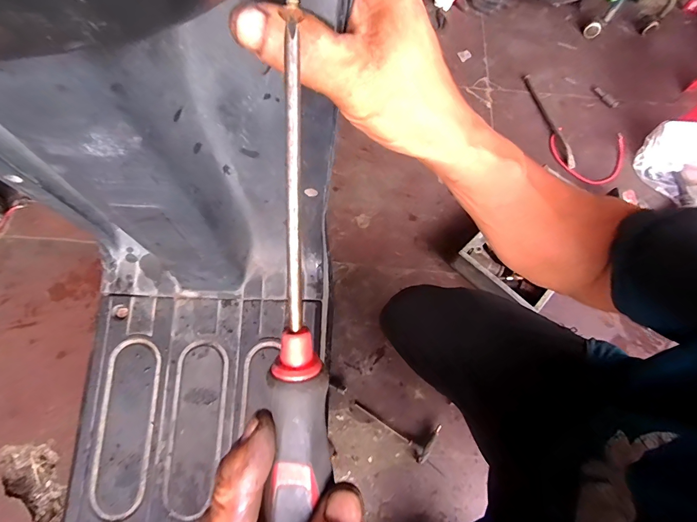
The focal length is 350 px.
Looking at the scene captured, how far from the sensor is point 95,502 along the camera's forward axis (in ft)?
1.072

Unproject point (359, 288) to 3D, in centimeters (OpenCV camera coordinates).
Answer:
(2.5, 6.3, 81.1)

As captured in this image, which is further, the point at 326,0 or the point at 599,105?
the point at 599,105

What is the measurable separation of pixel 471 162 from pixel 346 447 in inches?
25.73

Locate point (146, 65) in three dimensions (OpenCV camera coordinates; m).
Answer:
(-0.093, -0.090, 0.163)

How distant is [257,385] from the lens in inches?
14.01

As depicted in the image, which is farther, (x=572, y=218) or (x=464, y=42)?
(x=464, y=42)

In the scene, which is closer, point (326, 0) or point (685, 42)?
point (326, 0)

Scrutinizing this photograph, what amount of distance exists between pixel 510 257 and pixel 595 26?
4.267ft

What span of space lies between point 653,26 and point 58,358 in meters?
1.880

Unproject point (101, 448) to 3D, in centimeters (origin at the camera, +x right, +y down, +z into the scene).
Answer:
(-23.4, 17.7, 33.4)

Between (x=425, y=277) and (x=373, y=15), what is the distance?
701 millimetres

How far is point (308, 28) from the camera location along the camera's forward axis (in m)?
0.150

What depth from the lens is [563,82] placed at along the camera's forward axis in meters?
1.079

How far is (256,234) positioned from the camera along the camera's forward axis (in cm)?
35.9

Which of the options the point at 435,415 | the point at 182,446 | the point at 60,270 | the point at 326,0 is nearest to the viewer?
the point at 326,0

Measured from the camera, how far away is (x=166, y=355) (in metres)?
0.356

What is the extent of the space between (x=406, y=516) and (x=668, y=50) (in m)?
1.486

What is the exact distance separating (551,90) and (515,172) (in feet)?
3.609

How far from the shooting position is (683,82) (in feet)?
3.475

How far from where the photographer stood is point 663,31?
112.9 cm

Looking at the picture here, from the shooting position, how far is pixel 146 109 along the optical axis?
0.562 feet

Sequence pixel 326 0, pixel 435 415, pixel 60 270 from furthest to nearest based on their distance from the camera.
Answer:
pixel 60 270 → pixel 435 415 → pixel 326 0
